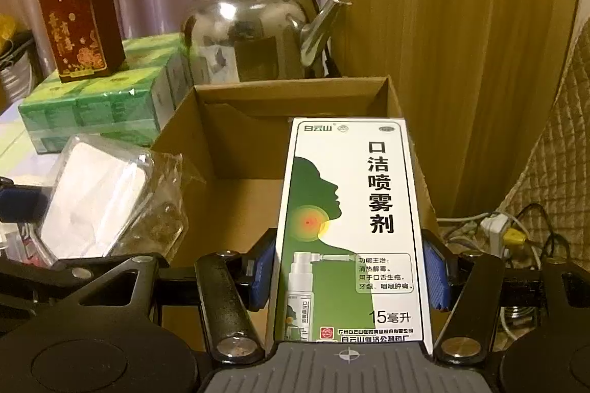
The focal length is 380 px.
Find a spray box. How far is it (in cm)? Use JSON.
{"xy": [350, 272], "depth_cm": 11.7}
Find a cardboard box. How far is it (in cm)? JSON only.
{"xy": [231, 131], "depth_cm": 40.9}
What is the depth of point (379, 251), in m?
0.122
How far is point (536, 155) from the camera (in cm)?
71.6
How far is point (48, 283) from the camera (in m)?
0.080
